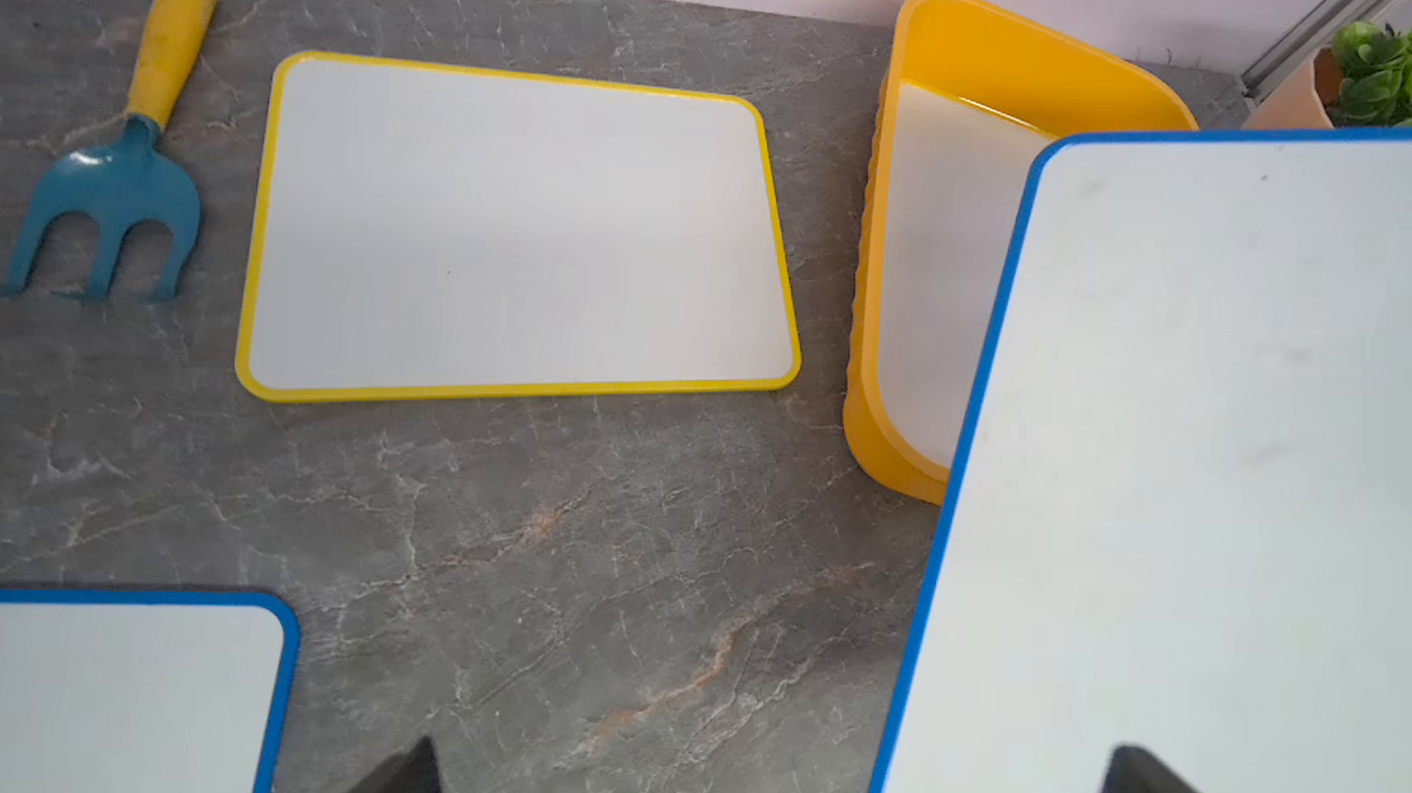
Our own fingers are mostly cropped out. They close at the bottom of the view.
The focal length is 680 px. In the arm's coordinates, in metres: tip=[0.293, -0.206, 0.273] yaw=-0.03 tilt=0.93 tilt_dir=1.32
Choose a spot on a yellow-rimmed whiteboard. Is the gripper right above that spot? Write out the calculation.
Yellow-rimmed whiteboard: pixel (518, 235)
Where the gripper would land: (595, 758)
Error right in the image ≈ -0.071 m
Error up in the image ≈ 0.263 m
Image right, in the arm's axes = (cos(yaw), sin(yaw)) = (cos(-0.03), sin(-0.03)) = (1.000, -0.030)
Image up, in the arm's axes = (-sin(yaw), cos(yaw)) = (0.030, 1.000)
Move = error right × image right + error up × image up = -0.071 × (1.000, -0.030) + 0.263 × (0.030, 1.000) = (-0.063, 0.265) m
Goal = tip + move = (0.293, -0.206) + (-0.063, 0.265) = (0.230, 0.059) m
Distance to move = √((-0.063)² + 0.265²) = 0.272 m
Lined up (within 0.02 m)? 0.272 ≥ 0.02, so no
